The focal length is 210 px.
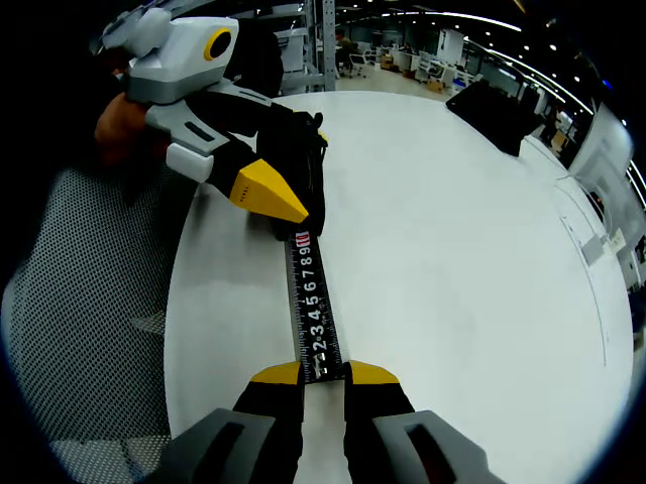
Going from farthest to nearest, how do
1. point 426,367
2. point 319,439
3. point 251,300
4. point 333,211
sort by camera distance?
point 333,211
point 251,300
point 426,367
point 319,439

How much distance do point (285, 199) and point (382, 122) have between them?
27.1cm

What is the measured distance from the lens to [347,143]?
249 mm

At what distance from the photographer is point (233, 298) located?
0.154m

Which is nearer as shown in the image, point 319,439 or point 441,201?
point 319,439

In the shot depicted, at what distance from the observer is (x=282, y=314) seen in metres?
0.148

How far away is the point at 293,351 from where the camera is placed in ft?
0.440

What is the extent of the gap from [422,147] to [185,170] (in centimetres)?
28.7

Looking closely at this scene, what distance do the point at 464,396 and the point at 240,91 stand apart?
330 millimetres

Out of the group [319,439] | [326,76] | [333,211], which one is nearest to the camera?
[319,439]

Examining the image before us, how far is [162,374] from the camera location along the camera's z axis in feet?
0.389

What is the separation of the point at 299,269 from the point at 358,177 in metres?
0.129

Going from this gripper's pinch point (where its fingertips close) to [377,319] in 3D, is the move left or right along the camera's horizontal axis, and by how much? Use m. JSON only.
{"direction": "right", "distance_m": 0.033}

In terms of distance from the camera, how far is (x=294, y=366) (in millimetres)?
94

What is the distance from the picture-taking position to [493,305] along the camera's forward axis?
0.143 metres

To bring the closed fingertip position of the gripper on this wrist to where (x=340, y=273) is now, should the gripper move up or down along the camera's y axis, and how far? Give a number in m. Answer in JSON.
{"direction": "up", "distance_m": 0.048}

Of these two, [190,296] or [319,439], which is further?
[190,296]

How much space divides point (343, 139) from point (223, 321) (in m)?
0.253

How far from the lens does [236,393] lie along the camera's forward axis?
0.385 ft

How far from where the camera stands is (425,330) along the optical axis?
0.138 metres

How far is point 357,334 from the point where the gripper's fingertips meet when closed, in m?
0.024

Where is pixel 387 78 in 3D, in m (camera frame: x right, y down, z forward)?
(1.111, -3.170, 2.712)

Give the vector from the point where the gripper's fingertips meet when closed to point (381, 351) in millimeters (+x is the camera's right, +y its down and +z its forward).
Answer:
(34, 4, 7)

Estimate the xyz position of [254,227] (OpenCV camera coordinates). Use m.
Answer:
(-0.065, -0.026, 0.189)

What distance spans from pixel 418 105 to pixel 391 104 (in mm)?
76

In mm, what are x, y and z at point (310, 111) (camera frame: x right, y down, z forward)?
(-26, -263, 325)

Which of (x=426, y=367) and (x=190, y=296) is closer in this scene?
(x=426, y=367)
